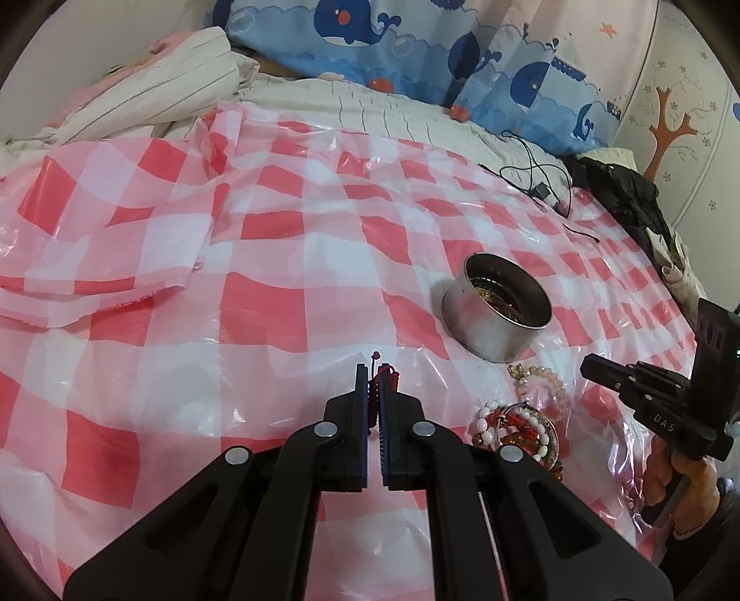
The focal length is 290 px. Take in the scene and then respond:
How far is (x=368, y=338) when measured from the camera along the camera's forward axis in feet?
0.571

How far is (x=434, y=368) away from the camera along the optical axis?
181 millimetres

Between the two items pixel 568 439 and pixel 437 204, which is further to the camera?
pixel 437 204

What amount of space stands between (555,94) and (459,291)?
1119 millimetres

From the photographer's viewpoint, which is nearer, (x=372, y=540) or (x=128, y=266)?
(x=372, y=540)

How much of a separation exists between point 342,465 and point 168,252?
0.178 m

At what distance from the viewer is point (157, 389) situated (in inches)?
4.98

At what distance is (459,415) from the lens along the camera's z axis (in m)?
0.176

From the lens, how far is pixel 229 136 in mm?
278

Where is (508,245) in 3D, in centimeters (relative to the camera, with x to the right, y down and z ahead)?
(19.5, -7.8, 35.6)

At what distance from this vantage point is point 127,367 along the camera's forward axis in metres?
0.123

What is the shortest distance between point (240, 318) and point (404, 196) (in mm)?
307

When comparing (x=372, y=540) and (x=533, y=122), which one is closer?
(x=372, y=540)

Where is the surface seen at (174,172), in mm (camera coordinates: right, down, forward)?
(-221, -147, 246)

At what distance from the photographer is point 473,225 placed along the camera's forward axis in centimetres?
35.7

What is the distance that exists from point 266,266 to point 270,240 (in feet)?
0.096

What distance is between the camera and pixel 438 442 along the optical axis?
73 millimetres
